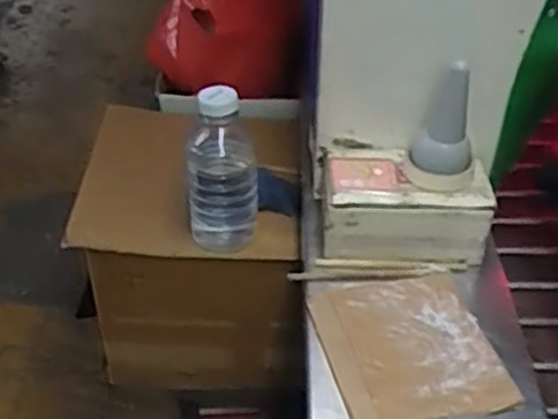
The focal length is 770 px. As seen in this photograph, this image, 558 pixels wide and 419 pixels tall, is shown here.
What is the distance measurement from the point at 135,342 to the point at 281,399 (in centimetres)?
31.3

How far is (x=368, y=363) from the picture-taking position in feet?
2.627

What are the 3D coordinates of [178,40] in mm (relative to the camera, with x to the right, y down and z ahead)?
(-177, -295, 1349)

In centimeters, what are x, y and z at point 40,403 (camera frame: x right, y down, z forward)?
(-55.6, 45.2, 180.6)

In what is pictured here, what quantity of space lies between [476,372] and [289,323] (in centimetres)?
40.8

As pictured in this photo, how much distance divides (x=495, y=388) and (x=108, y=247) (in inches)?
22.33

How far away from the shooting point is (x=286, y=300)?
1.128 metres

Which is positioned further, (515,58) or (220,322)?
(220,322)

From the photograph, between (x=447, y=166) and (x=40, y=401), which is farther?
(x=40, y=401)

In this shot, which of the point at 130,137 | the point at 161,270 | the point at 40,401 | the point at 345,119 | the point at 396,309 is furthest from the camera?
the point at 40,401

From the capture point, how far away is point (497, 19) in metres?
0.896

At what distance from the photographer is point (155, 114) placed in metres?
1.317

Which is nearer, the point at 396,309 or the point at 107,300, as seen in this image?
the point at 396,309

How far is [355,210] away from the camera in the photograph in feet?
2.949

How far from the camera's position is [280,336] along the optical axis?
3.892ft

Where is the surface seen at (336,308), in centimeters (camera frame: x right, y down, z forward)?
(6.5, 11.3, 87.1)

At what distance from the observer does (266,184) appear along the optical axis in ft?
3.823

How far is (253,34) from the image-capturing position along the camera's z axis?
1259 millimetres

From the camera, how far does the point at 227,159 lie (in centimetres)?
102.0

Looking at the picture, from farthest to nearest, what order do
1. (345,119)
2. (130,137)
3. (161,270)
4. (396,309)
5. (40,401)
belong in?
(40,401)
(130,137)
(161,270)
(345,119)
(396,309)

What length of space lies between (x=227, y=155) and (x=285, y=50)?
311mm

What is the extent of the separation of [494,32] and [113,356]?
0.759 m

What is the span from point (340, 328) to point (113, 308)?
45.6cm
